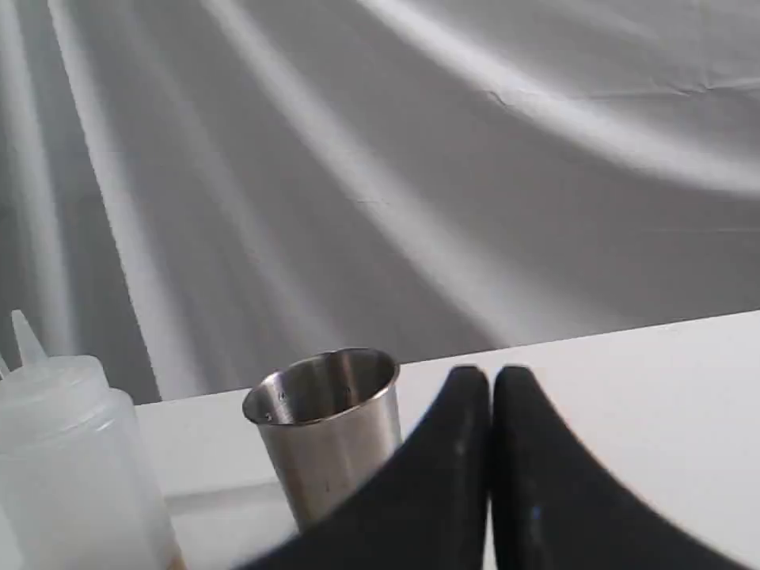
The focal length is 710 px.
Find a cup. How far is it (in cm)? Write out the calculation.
Pixel: (324, 432)
Opposite edges: (271, 459), (397, 399)
Size in the image = √((397 - 271)² + (459 - 399)²) = 140 px
Real size ≈ 7.4 cm
Distance from the camera = focal length · real size / size in the image = 710 · 7.4 / 140 = 37.5 cm
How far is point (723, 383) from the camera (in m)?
0.575
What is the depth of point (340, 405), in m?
0.453
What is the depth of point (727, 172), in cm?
112.3
